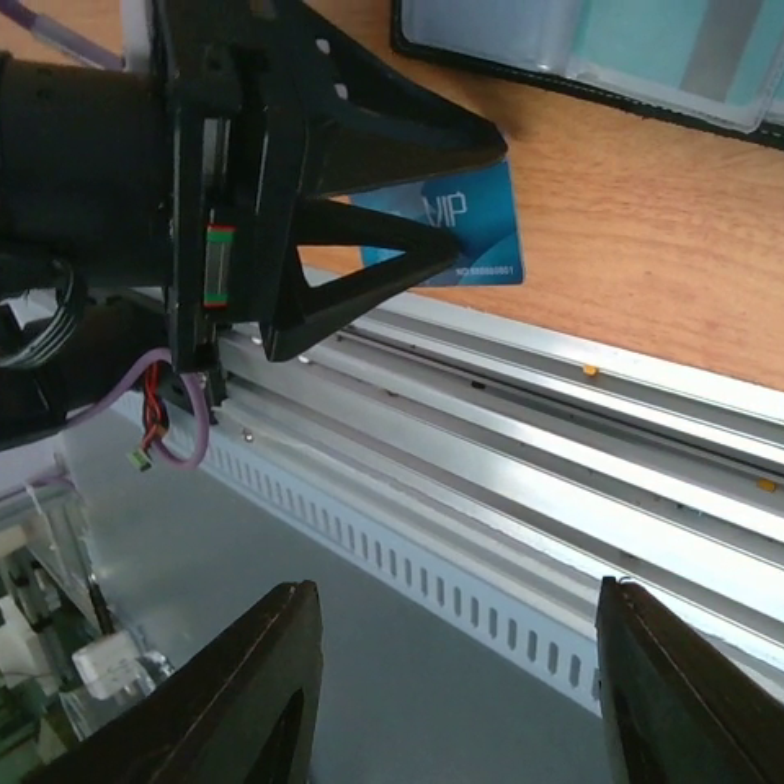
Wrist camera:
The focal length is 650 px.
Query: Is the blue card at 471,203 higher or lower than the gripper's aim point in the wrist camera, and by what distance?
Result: up: 31 mm
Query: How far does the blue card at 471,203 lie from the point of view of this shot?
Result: approx. 233 mm
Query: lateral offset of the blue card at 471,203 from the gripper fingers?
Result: right: 4 mm
